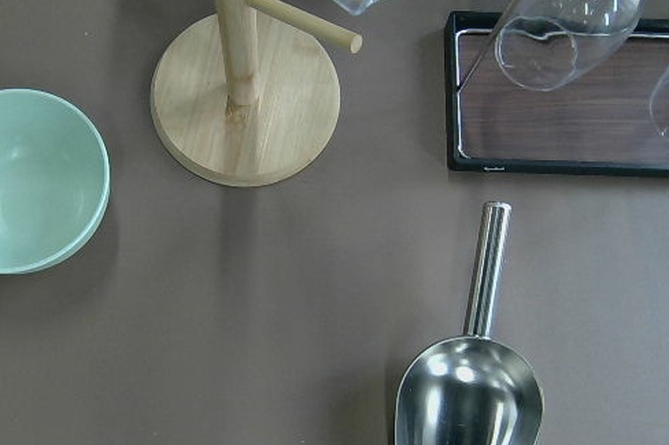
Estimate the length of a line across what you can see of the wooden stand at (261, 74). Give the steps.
Real size ≈ 14.1 cm
Endpoints: (169, 47), (339, 97)
Size in pixels = √((339 − 169)² + (97 − 47)²) = 177 px
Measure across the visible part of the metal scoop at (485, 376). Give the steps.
Real size ≈ 8.3 cm
Endpoints: (405, 376), (532, 376)
Size in pixels = 532 − 405 = 127 px
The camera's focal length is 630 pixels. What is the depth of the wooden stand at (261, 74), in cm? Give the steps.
Distance = focal length × real size / size in pixels = 630 × 14.1 / 177 = 50.2 cm
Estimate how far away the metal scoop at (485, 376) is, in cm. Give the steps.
Distance = focal length × real size / size in pixels = 630 × 8.3 / 127 = 41.2 cm
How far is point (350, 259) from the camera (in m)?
0.482
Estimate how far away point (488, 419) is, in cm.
43.1
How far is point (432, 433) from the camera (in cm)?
43.3
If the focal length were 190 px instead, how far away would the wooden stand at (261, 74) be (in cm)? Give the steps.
Distance = focal length × real size / size in pixels = 190 × 14.1 / 177 = 15.1 cm
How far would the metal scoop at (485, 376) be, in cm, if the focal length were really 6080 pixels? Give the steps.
Distance = focal length × real size / size in pixels = 6080 × 8.3 / 127 = 397.4 cm
